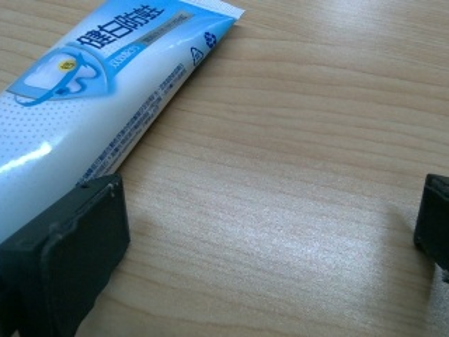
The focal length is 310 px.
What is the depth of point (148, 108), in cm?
10.5
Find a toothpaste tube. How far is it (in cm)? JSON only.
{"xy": [52, 136], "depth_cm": 8.5}
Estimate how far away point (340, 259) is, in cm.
9.7
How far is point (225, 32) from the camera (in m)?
0.130
